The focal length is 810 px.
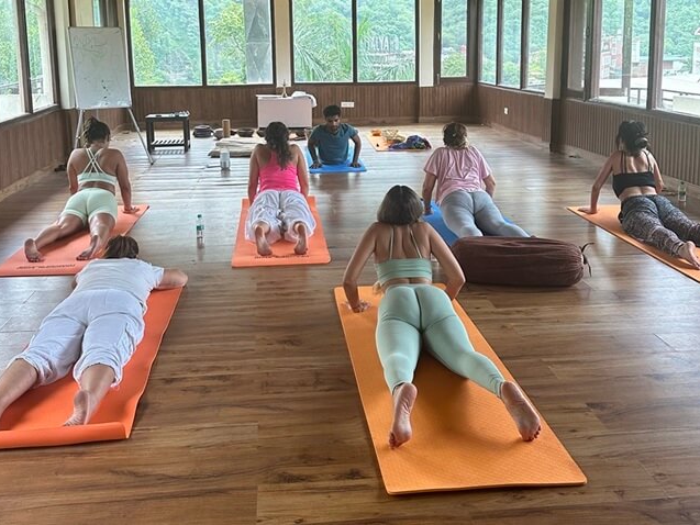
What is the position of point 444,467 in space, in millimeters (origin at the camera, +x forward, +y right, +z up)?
(2500, 291, -632)

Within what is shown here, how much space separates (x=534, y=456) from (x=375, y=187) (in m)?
5.48

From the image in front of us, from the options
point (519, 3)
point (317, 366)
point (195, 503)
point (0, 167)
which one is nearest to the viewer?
point (195, 503)

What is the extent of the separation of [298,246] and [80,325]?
213 centimetres

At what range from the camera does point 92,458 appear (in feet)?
8.59

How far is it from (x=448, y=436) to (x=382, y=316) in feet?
2.17

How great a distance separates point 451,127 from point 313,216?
1235 mm

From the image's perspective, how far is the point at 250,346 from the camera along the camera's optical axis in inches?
144

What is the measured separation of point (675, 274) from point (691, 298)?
491 millimetres

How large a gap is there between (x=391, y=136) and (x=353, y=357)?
8286 millimetres

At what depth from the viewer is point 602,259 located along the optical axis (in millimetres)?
5071

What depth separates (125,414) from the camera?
289 cm

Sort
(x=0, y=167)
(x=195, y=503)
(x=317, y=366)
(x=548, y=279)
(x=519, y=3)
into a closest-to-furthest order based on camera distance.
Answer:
(x=195, y=503)
(x=317, y=366)
(x=548, y=279)
(x=0, y=167)
(x=519, y=3)

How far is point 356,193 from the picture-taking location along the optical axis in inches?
296

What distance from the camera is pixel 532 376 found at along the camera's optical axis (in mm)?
3283

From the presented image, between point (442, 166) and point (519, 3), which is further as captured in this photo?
point (519, 3)

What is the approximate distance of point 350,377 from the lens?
3.30 m

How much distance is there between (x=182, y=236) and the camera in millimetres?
5843

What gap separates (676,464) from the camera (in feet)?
8.41

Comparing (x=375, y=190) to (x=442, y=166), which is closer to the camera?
(x=442, y=166)

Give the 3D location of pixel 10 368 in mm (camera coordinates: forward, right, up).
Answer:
(2960, -1244, -388)

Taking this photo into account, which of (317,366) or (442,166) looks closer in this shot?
(317,366)

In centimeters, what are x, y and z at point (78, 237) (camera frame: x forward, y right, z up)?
(561, -189, 17)
